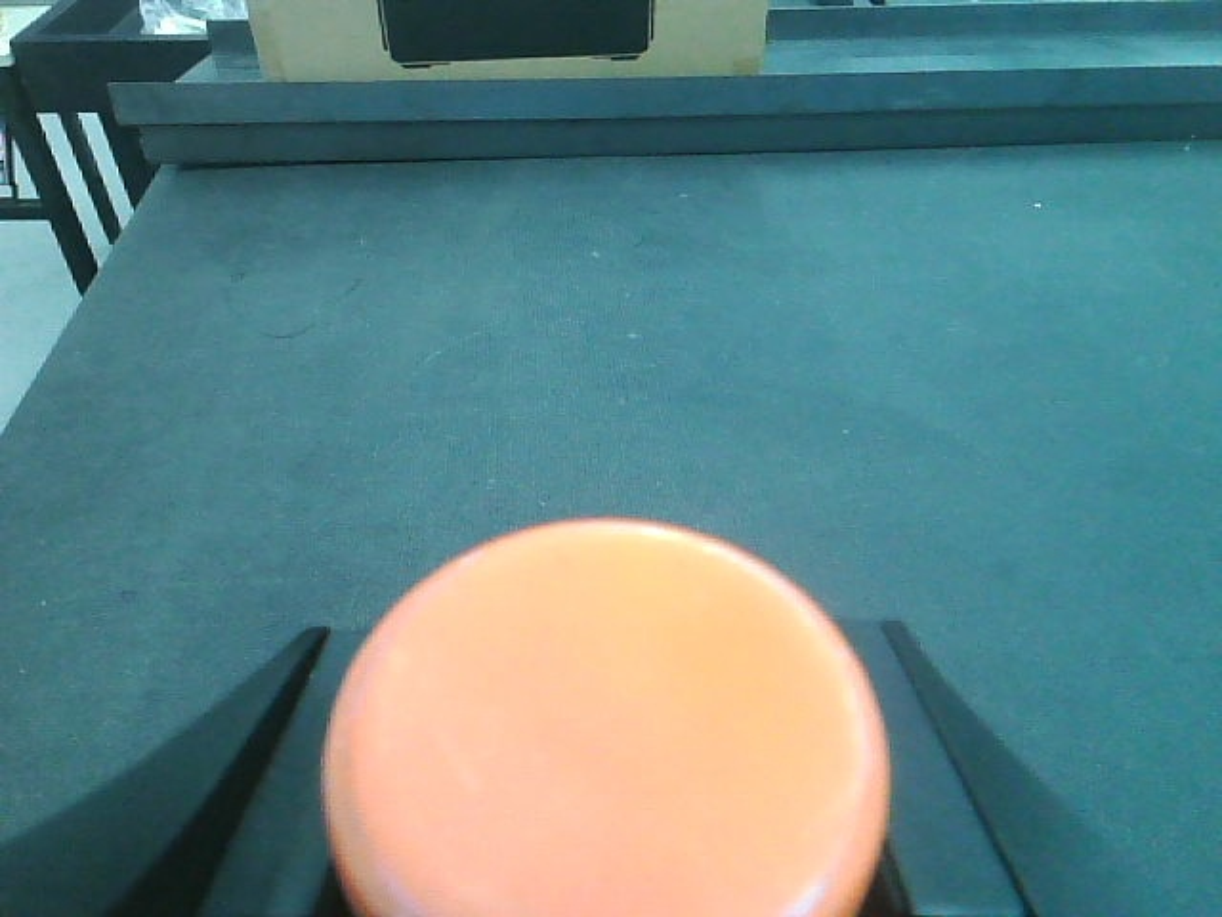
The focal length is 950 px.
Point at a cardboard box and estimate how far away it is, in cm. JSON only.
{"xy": [312, 39], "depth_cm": 83.4}
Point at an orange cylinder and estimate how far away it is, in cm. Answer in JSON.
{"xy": [604, 721], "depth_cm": 8.3}
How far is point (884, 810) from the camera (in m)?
0.081
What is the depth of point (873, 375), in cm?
66.4
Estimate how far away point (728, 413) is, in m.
0.631
